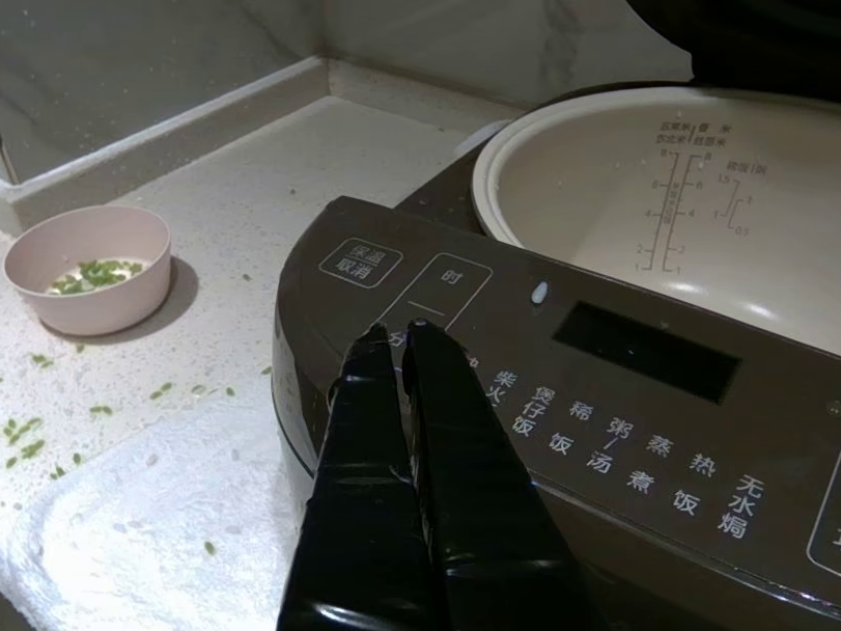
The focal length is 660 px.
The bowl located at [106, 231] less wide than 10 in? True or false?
True
